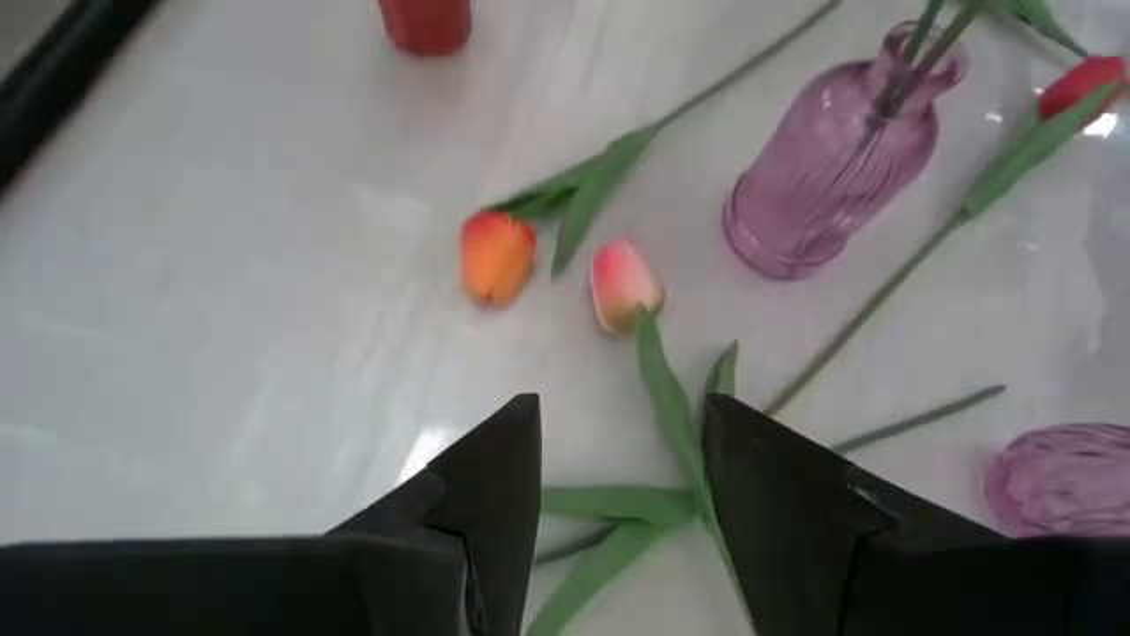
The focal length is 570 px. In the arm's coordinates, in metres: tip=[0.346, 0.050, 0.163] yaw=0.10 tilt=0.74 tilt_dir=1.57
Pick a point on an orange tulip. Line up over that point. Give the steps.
Orange tulip: at (500, 237)
Going straight down, the gripper lands at: (563, 498)
Offset right in the image ≈ -0.032 m
Offset up in the image ≈ 0.116 m
Image right, in the arm's axes = (cos(yaw), sin(yaw)) = (cos(0.10), sin(0.10)) = (0.995, 0.100)
Image up, in the arm's axes = (-sin(yaw), cos(yaw)) = (-0.100, 0.995)
Move = offset right · image right + offset up · image up = -0.032 · (0.995, 0.100) + 0.116 · (-0.100, 0.995) = (-0.043, 0.112) m
New position = tip + move = (0.346, 0.050) + (-0.043, 0.112) = (0.303, 0.162) m
Distance to move = √((-0.043)² + 0.112²) = 0.120 m
Lined up before moving (within 0.02 m)? 0.120 ≥ 0.02, so no
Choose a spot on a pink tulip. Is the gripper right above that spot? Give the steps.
Pink tulip: at (625, 285)
Going straight down, the gripper lands at: (563, 498)
Offset right in the image ≈ 0.026 m
Offset up in the image ≈ 0.092 m
Image right, in the arm's axes = (cos(yaw), sin(yaw)) = (cos(0.10), sin(0.10)) = (0.995, 0.100)
Image up, in the arm's axes = (-sin(yaw), cos(yaw)) = (-0.100, 0.995)
Move = offset right · image right + offset up · image up = 0.026 · (0.995, 0.100) + 0.092 · (-0.100, 0.995) = (0.017, 0.094) m
New position = tip + move = (0.346, 0.050) + (0.017, 0.094) = (0.363, 0.144) m
Distance to move = √(0.017² + 0.094²) = 0.096 m
Lined up (within 0.02 m)? 0.096 ≥ 0.02, so no
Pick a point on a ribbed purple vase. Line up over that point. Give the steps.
Ribbed purple vase: at (844, 152)
Going straight down, the gripper lands at: (563, 498)
Offset right in the image ≈ 0.104 m
Offset up in the image ≈ 0.124 m
Image right, in the arm's axes = (cos(yaw), sin(yaw)) = (cos(0.10), sin(0.10)) = (0.995, 0.100)
Image up, in the arm's axes = (-sin(yaw), cos(yaw)) = (-0.100, 0.995)
Move = offset right · image right + offset up · image up = 0.104 · (0.995, 0.100) + 0.124 · (-0.100, 0.995) = (0.091, 0.134) m
New position = tip + move = (0.346, 0.050) + (0.091, 0.134) = (0.437, 0.184) m
Distance to move = √(0.091² + 0.134²) = 0.162 m
Lined up before moving (within 0.02 m)? 0.162 ≥ 0.02, so no
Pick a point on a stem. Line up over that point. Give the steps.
Stem: at (950, 227)
Going straight down, the gripper lands at: (563, 498)
Offset right in the image ≈ 0.224 m
Offset up in the image ≈ 0.152 m
Image right, in the arm's axes = (cos(yaw), sin(yaw)) = (cos(0.10), sin(0.10)) = (0.995, 0.100)
Image up, in the arm's axes = (-sin(yaw), cos(yaw)) = (-0.100, 0.995)
Move = offset right · image right + offset up · image up = 0.224 · (0.995, 0.100) + 0.152 · (-0.100, 0.995) = (0.208, 0.174) m
New position = tip + move = (0.346, 0.050) + (0.208, 0.174) = (0.554, 0.224) m
Distance to move = √(0.208² + 0.174²) = 0.271 m
Lined up before moving (within 0.02 m)? 0.271 ≥ 0.02, so no
